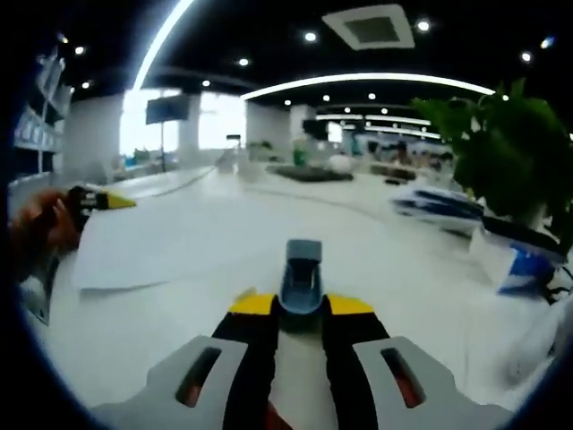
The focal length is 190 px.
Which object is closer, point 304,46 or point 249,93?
point 304,46

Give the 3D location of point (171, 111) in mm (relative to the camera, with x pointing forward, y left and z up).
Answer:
(1631, 1474, 1126)

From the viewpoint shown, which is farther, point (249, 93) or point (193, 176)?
point (249, 93)

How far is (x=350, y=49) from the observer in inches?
95.21

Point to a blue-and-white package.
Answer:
(524, 264)

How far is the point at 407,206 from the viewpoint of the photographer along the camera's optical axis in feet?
1.206

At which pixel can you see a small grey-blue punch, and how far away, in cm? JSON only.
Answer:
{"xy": [303, 276], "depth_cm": 11.9}

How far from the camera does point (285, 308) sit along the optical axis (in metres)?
0.095

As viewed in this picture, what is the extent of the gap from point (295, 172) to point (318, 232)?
447 millimetres

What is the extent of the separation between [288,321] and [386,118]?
6.090 metres

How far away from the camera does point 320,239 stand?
232 millimetres

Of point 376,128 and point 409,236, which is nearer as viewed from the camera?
point 409,236

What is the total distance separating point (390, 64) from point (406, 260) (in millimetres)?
4029

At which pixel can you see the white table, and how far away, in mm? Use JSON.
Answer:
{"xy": [420, 296], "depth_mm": 126}

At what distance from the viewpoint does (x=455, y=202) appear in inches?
12.69

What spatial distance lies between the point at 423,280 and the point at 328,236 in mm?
132

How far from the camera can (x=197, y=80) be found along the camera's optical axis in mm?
3337

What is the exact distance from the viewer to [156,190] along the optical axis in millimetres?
460

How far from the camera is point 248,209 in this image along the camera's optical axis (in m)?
0.332

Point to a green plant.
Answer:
(502, 148)

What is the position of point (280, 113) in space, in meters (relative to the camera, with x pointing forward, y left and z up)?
(5.760, 0.580, 3.166)
